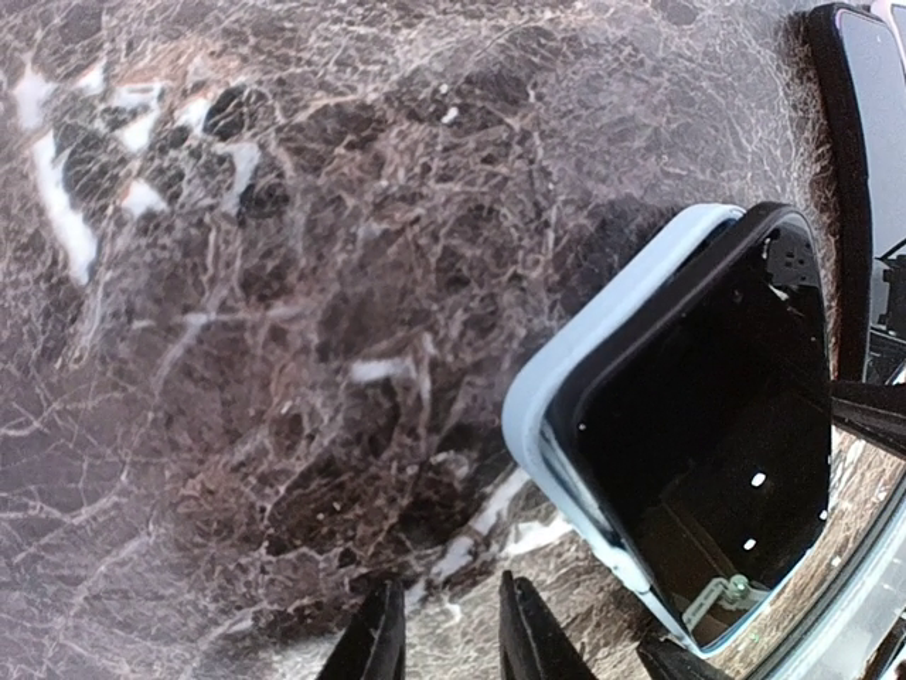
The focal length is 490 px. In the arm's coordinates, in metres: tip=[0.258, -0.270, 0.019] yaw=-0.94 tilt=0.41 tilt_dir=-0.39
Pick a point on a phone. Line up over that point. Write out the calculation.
Phone: at (697, 353)
Where the gripper would land: (442, 583)
Offset right in the picture ≈ 0.043 m
Offset up in the picture ≈ 0.052 m
Picture right, in the arm's axes = (cos(yaw), sin(yaw)) = (cos(-0.94), sin(-0.94)) = (0.590, -0.808)
Picture up, in the arm's axes = (-sin(yaw), cos(yaw)) = (0.808, 0.590)
Move = offset right × picture right + offset up × picture up = 0.043 × (0.590, -0.808) + 0.052 × (0.808, 0.590) = (0.067, -0.004) m
Target = tip + move = (0.258, -0.270) + (0.067, -0.004) = (0.325, -0.274) m
Length of the move = √(0.067² + (-0.004)²) = 0.067 m
Lined up before the move (within 0.02 m)? 0.067 ≥ 0.02, so no
